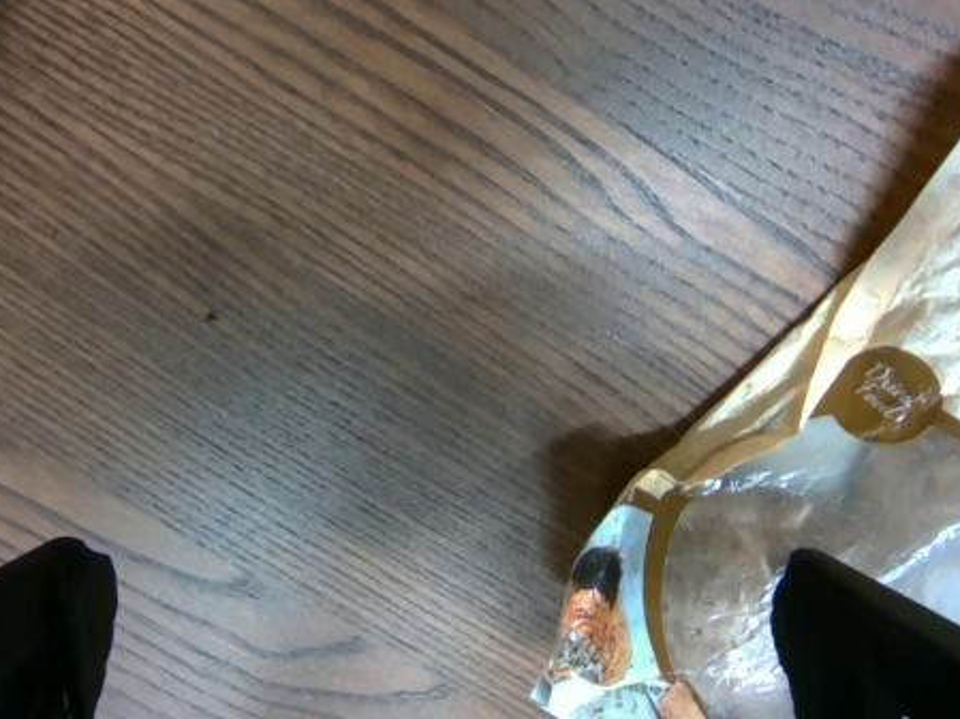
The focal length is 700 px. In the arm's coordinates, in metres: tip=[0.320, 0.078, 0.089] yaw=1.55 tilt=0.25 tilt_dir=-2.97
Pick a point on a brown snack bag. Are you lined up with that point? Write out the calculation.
Brown snack bag: at (907, 450)
Where the gripper would land: (452, 382)
Gap right in the image ≈ 0.106 m
Gap up in the image ≈ -0.005 m
Image right, in the arm's axes = (cos(yaw), sin(yaw)) = (cos(1.55), sin(1.55)) = (0.021, 1.000)
Image up, in the arm's axes = (-sin(yaw), cos(yaw)) = (-1.000, 0.021)
Move = gap right × image right + gap up × image up = 0.106 × (0.021, 1.000) + (-0.005) × (-1.000, 0.021) = (0.007, 0.106) m
Goal = tip + move = (0.320, 0.078) + (0.007, 0.106) = (0.327, 0.184) m
Distance to move = √(0.007² + 0.106²) = 0.106 m
Lined up (within 0.02 m)? 0.106 ≥ 0.02, so no
